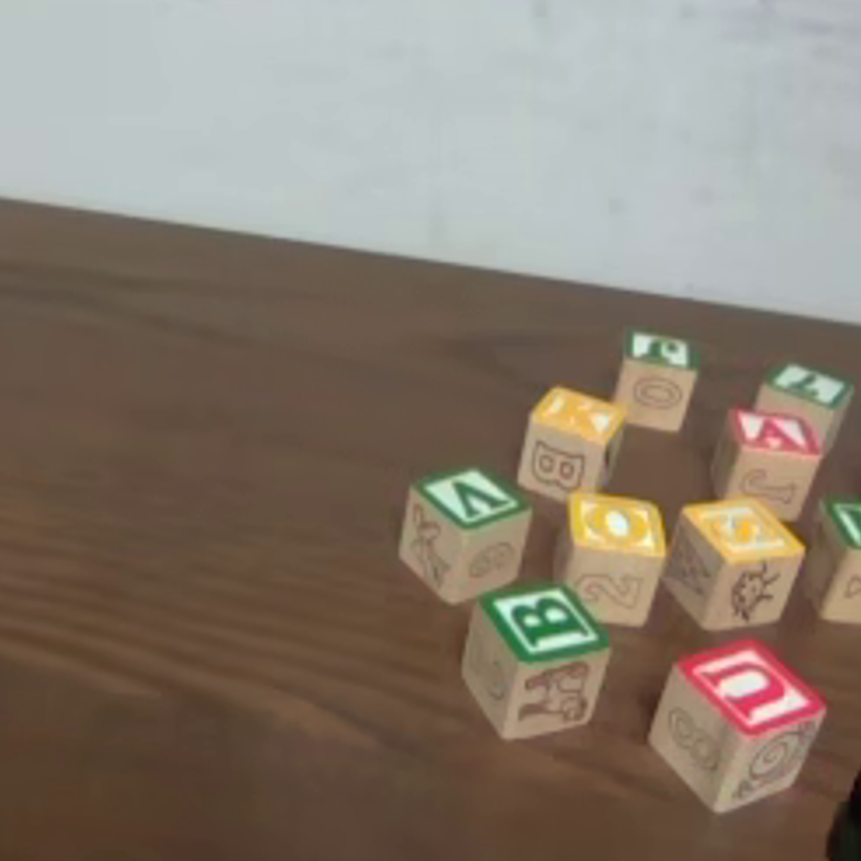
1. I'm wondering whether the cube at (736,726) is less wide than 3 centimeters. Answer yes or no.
No.
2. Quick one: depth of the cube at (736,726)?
Roughly 29.5 centimeters from the viewpoint.
